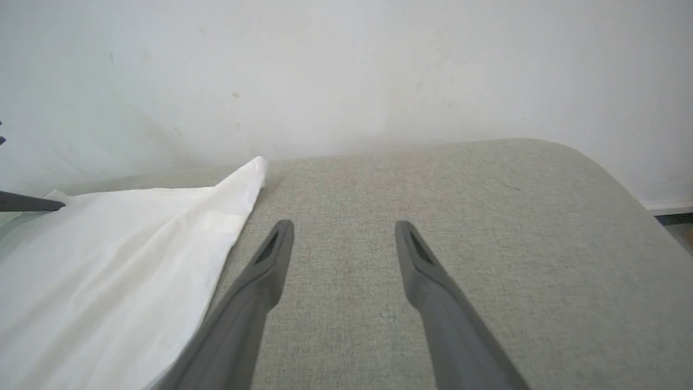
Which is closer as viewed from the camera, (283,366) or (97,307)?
(283,366)

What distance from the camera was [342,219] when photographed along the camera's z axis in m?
0.24

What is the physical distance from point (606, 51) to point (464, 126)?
0.20 meters

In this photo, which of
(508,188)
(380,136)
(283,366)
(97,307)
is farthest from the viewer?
(380,136)

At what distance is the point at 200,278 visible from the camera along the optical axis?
0.20 m

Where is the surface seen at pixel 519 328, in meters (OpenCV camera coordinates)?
(0.108, 0.083, 0.160)

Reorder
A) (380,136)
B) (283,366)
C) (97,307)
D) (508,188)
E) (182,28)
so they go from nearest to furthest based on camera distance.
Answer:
1. (283,366)
2. (97,307)
3. (508,188)
4. (182,28)
5. (380,136)

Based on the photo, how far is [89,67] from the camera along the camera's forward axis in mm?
368

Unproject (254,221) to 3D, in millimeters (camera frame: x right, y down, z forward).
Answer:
(-84, 26, 248)

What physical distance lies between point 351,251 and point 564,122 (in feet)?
1.45

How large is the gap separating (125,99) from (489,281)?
537 millimetres

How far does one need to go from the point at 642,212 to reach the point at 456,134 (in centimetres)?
26.4

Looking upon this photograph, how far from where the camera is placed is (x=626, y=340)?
151 millimetres

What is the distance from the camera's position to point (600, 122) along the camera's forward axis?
42.1 centimetres

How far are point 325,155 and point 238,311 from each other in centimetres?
42.8

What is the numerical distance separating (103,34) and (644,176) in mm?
937

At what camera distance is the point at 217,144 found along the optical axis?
472 millimetres

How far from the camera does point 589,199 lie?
23.6 centimetres

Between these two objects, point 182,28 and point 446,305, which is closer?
point 446,305

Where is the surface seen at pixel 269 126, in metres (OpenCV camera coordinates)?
(-0.123, -0.111, 0.443)

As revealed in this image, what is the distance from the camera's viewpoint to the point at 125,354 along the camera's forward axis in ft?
0.56

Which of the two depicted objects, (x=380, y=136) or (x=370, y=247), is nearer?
(x=370, y=247)

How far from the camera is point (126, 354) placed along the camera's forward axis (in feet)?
0.56
